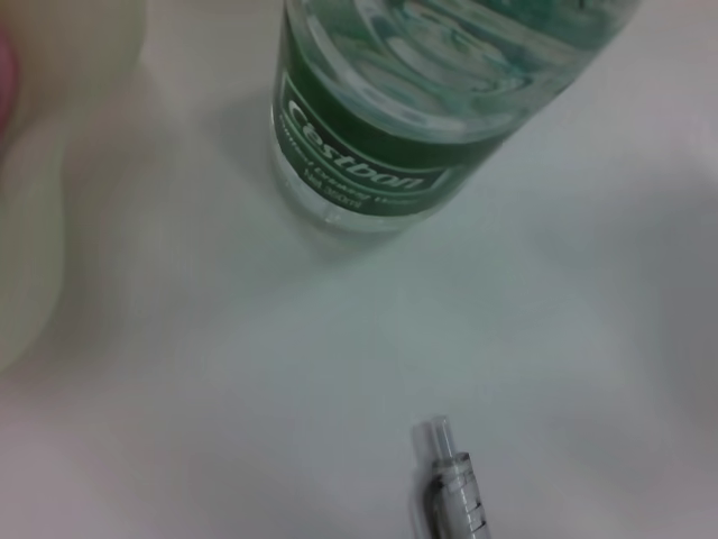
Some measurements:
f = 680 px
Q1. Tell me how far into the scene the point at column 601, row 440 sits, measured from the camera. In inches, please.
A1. roughly 8.3 inches

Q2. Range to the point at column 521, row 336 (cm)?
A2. roughly 21.3 centimeters

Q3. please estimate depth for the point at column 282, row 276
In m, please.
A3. roughly 0.205 meters

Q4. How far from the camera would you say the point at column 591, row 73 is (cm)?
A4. roughly 23.4 centimeters

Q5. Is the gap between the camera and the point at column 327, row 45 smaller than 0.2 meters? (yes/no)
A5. yes

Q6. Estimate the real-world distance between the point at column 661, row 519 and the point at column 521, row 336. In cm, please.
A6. roughly 6.9 centimeters

